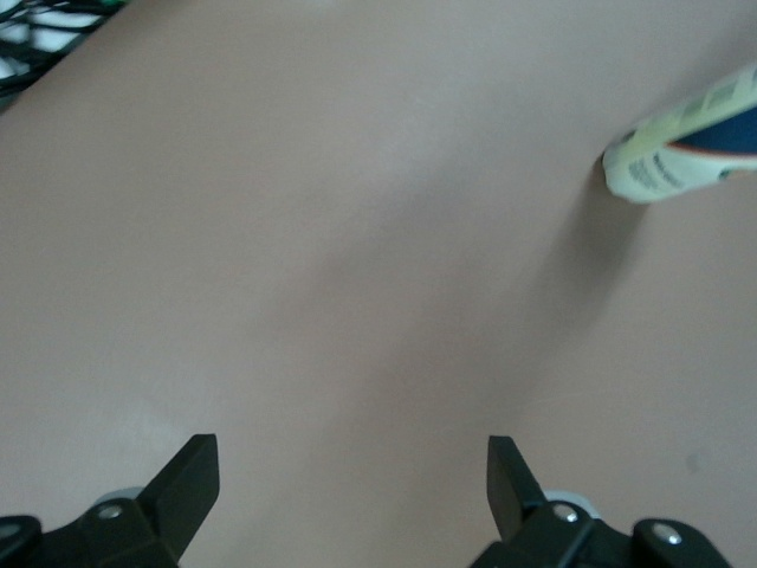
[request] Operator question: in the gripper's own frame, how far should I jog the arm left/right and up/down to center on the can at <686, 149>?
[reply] 25.8 centimeters to the right / 15.7 centimeters up.
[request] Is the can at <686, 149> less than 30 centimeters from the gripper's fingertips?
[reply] No.
